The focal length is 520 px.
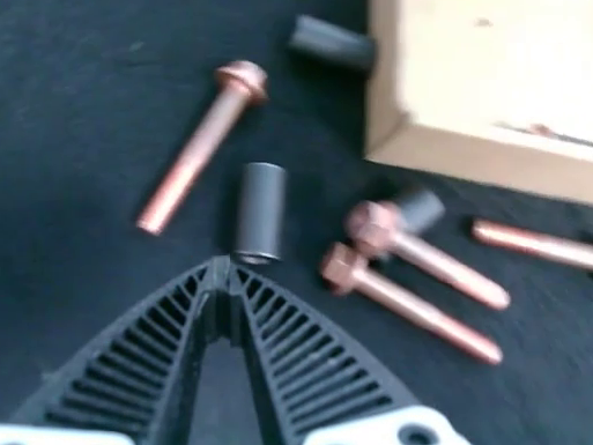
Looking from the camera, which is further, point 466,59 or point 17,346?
point 466,59

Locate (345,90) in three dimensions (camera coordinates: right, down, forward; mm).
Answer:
(22, -61, 239)

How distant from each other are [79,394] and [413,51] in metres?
0.218

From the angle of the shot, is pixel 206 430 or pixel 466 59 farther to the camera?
pixel 466 59

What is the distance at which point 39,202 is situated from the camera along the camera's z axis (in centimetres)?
18.8

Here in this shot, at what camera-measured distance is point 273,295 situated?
0.376 ft

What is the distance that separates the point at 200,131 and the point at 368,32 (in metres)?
0.102

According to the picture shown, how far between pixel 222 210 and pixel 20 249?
0.073m

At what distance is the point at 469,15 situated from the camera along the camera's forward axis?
267mm

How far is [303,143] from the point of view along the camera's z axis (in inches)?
8.83

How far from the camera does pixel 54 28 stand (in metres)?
0.215

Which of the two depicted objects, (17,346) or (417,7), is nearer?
(17,346)

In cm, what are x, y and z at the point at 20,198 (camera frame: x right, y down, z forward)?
(-10.0, -0.9, 18.7)

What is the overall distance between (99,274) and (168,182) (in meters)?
0.042

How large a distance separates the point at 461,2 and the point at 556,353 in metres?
0.175

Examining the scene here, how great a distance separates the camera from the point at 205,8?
0.236 metres

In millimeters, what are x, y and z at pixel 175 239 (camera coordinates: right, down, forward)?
(-46, 7, 197)

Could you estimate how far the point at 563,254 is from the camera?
22.6 centimetres

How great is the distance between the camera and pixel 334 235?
213 millimetres

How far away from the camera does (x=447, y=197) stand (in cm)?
23.1

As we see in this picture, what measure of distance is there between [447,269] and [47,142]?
0.531 feet
